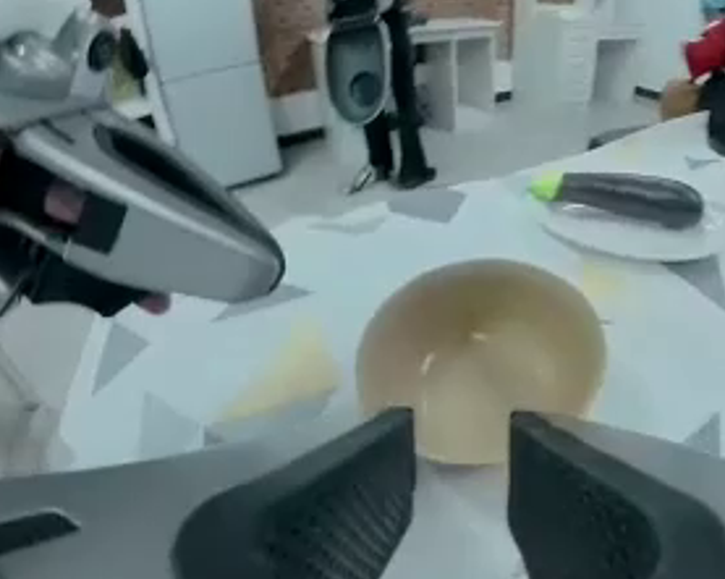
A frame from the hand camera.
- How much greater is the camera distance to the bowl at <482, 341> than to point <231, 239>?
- 7.7 centimeters
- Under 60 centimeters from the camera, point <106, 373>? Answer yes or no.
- yes
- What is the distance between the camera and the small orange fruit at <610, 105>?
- I can't see the small orange fruit here.
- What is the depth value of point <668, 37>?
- 222.4 centimeters
